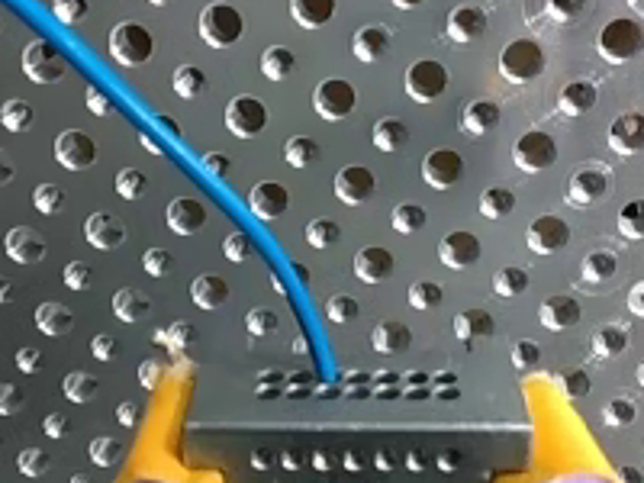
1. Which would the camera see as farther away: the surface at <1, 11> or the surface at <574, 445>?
surface at <1, 11>
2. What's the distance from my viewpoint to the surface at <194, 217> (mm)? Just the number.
227
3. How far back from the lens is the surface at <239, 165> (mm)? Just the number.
218
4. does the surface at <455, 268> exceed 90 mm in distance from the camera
Yep.
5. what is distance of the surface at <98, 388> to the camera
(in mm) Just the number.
246
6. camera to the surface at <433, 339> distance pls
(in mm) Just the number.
231
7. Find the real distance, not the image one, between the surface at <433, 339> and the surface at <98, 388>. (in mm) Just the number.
86
